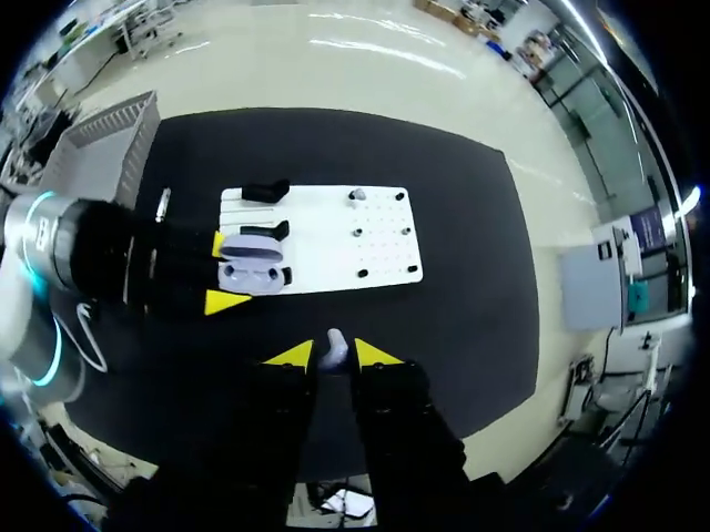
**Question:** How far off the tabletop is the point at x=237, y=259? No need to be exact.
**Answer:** 15cm.

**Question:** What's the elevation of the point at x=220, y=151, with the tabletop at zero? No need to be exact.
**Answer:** 0cm.

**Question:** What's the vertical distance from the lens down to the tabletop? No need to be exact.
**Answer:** 32cm.

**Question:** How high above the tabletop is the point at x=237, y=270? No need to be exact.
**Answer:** 15cm.

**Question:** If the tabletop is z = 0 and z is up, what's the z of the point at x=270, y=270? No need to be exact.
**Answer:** 14cm.

